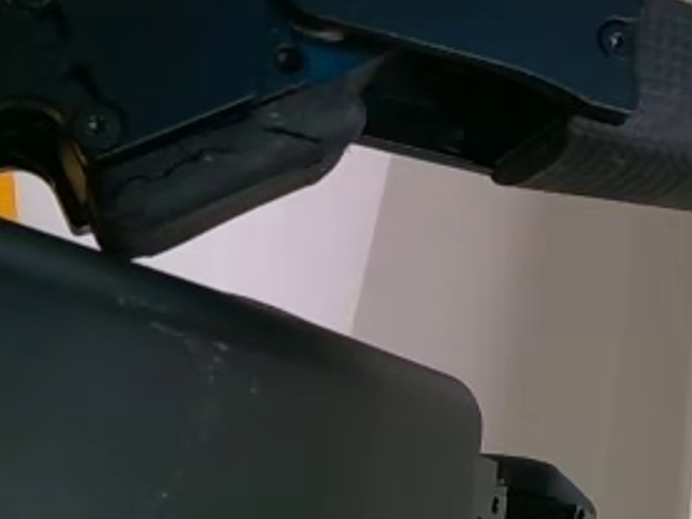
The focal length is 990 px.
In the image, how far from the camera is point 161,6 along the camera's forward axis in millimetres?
81

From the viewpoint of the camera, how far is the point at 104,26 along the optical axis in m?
0.079

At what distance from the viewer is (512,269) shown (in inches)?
26.02

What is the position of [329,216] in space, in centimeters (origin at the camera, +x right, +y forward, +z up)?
(-1.0, 61.1, 2.7)

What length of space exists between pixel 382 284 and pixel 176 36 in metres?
0.618

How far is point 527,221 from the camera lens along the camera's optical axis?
66.6 cm

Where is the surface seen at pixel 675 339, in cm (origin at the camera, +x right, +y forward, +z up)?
(20.3, 60.7, -4.9)

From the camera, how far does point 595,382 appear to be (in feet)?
2.036

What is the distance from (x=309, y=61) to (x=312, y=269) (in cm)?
51.0

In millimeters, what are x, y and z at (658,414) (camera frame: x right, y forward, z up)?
(189, 600, -93)

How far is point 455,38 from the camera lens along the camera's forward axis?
86 mm

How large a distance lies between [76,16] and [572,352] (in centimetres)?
58.3

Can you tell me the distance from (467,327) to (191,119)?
0.593m

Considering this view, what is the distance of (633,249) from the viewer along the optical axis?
0.632 m

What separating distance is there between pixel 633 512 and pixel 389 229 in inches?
9.70

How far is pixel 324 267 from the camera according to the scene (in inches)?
24.34

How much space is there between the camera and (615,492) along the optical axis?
60.0 cm
